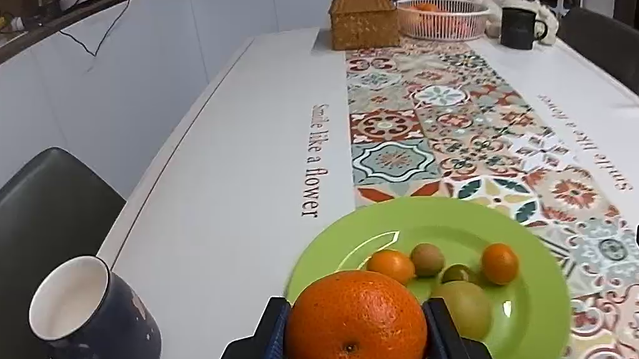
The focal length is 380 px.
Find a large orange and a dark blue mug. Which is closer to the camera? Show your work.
Large orange: pixel (354, 339), depth ~ 9.4 cm
Dark blue mug: pixel (98, 331), depth ~ 20.1 cm
Comparison: 9.4 < 20.1
Closer to the camera: large orange
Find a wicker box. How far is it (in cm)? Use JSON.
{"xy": [365, 21], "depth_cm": 79.7}
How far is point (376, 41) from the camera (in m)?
0.829
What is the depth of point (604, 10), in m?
1.501
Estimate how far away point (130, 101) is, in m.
1.149
